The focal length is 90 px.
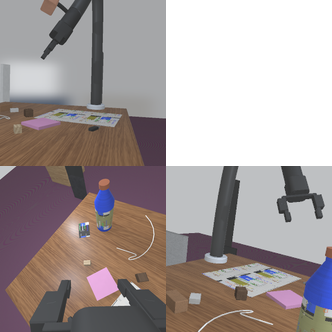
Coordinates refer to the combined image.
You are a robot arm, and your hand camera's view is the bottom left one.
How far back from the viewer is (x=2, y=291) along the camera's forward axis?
1411mm

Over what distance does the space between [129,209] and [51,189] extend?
2.35 m

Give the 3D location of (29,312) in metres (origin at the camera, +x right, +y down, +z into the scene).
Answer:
(-0.209, 0.250, 0.355)

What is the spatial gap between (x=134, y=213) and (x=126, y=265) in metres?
0.25

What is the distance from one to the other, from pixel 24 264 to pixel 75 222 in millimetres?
1443

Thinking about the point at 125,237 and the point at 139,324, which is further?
the point at 125,237

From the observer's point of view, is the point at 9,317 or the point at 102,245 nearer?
the point at 102,245

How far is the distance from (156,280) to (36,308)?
1.488 ft

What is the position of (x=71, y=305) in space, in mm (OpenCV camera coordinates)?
(-41, 206, 333)

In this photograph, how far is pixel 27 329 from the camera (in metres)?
1.13

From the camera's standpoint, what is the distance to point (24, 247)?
1.66 m

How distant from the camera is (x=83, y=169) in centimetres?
211.9

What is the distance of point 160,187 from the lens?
4.996ft

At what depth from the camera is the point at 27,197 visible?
2.27 meters

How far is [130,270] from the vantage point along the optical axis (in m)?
0.34

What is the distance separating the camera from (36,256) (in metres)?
0.45

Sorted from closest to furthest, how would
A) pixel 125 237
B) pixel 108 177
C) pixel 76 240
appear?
pixel 125 237 < pixel 76 240 < pixel 108 177
